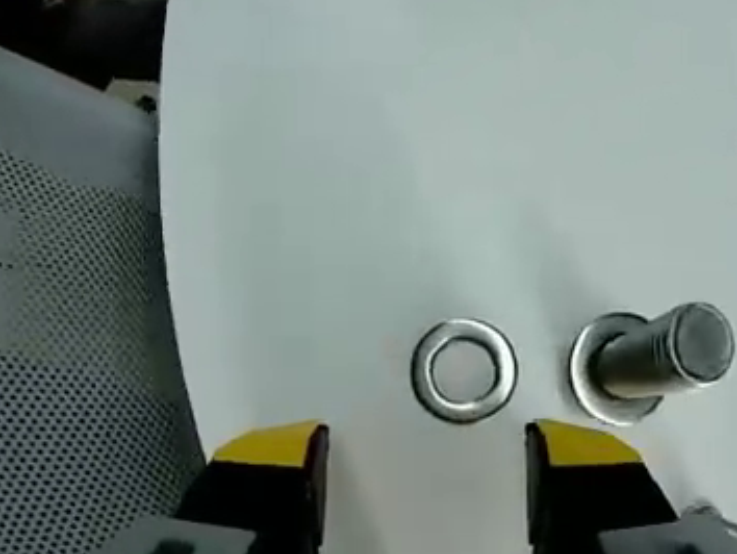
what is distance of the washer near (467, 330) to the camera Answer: 5.9 in
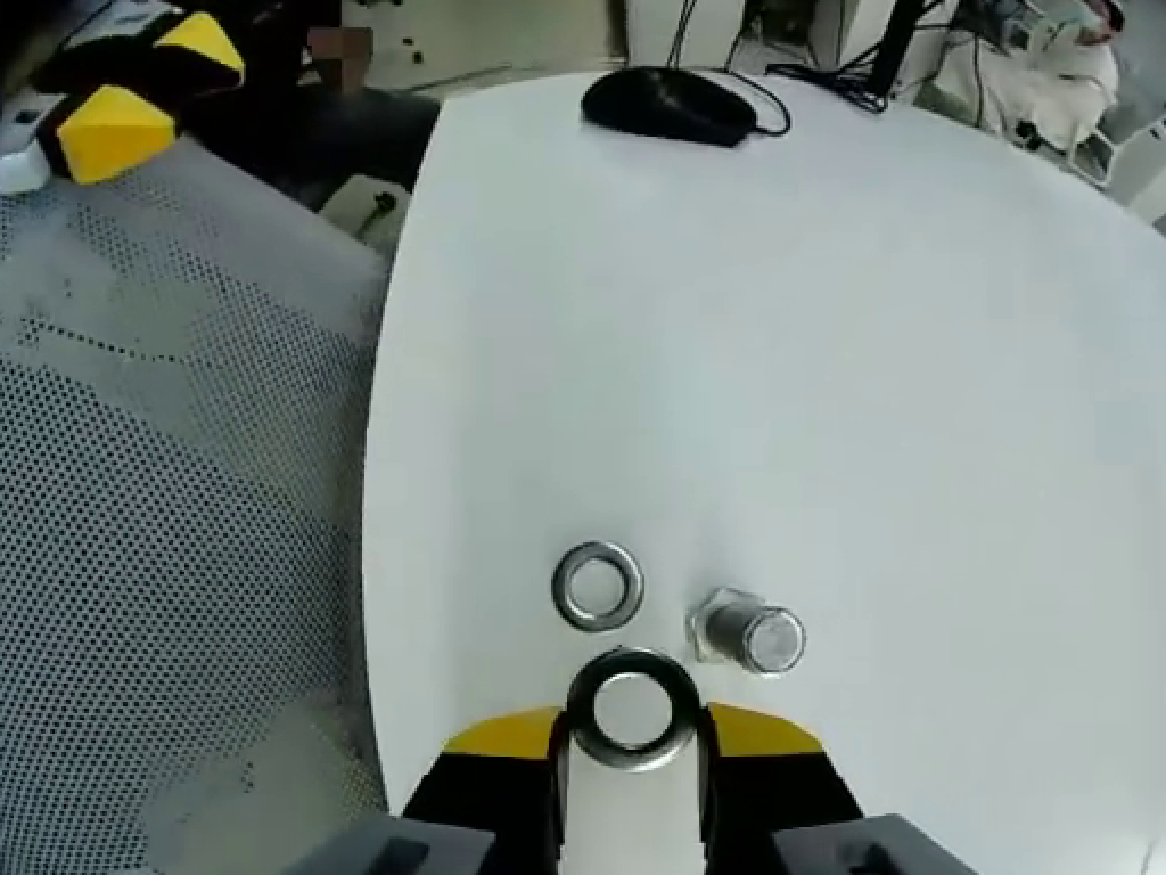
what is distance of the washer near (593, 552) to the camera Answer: 7.5 in
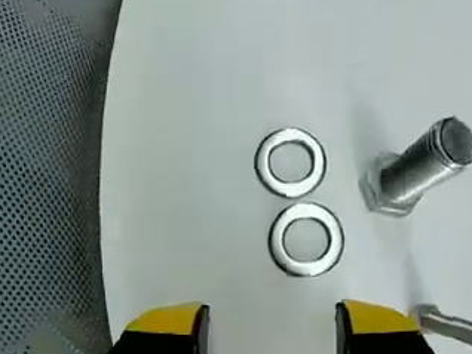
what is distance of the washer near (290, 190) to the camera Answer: 6.1 in
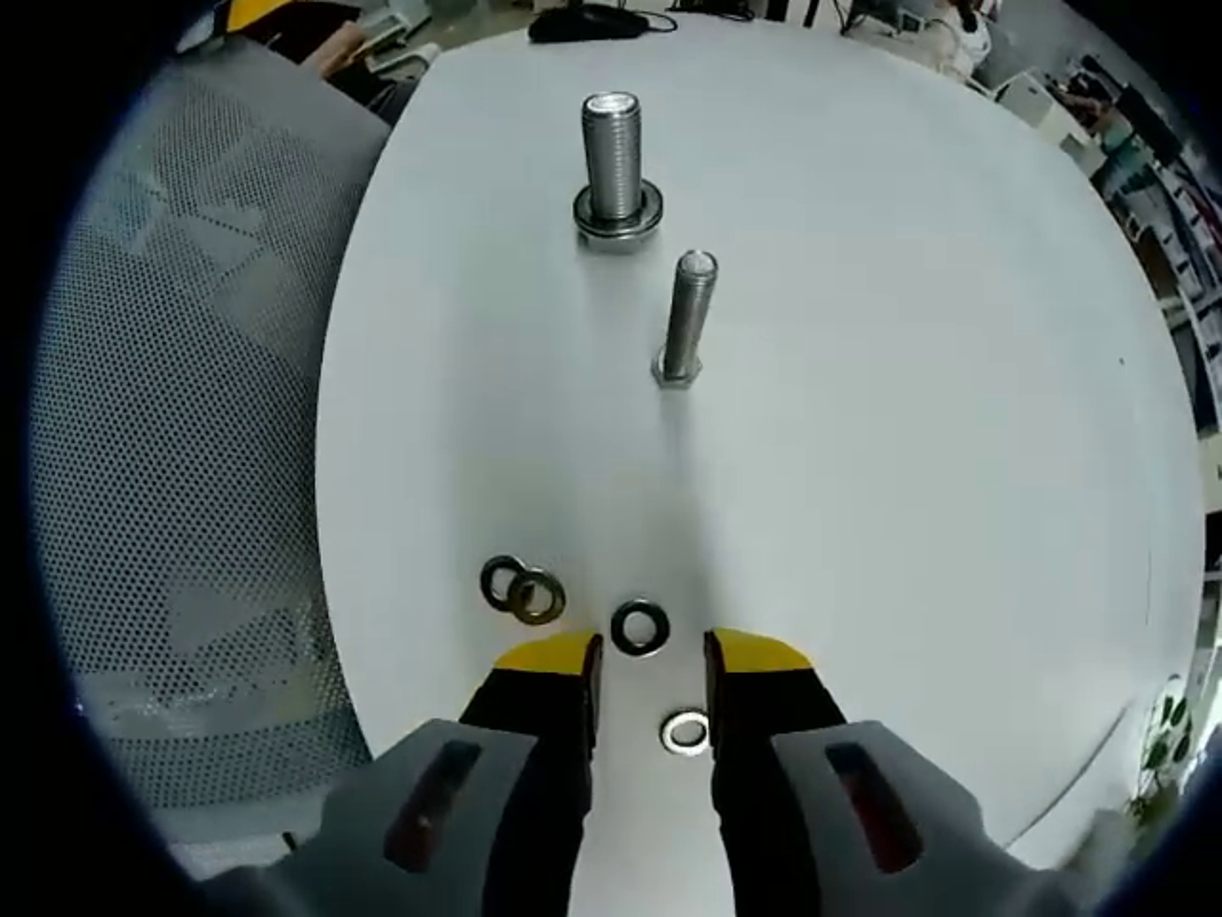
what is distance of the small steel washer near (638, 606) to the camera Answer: 4.9 in
